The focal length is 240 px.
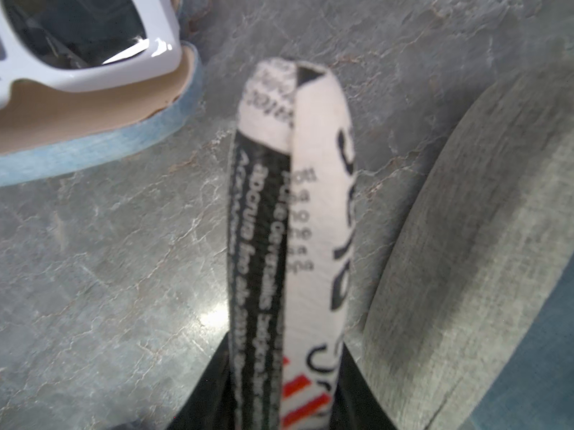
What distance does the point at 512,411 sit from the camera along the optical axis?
13.5 centimetres

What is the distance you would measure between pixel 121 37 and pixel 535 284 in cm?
17.4

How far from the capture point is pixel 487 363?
96mm

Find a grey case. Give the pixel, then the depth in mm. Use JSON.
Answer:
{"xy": [471, 242], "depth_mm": 92}

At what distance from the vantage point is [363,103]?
0.125m

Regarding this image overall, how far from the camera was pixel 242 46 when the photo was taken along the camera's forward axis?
118mm

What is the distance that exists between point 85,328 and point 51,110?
0.492ft

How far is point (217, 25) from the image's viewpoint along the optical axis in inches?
4.53

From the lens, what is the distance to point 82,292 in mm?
166

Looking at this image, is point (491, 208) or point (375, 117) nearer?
point (491, 208)

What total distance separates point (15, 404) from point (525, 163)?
37.6 centimetres

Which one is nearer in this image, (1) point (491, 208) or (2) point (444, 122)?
(1) point (491, 208)

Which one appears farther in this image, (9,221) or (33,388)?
(33,388)

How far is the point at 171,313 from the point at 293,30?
0.586ft

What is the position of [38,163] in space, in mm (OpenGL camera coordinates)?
(-94, 18, -87)

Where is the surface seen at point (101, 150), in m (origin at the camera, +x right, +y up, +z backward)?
(-0.068, 0.022, -0.085)

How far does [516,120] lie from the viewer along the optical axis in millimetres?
89

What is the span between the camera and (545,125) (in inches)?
3.17
